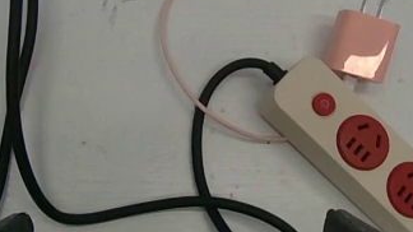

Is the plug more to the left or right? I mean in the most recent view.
right
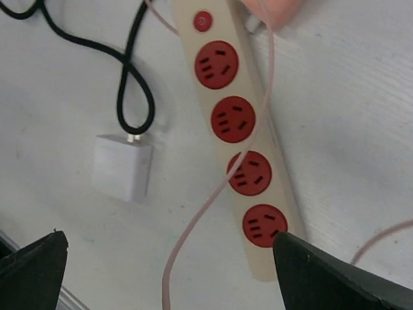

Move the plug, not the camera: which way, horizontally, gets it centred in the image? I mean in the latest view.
right
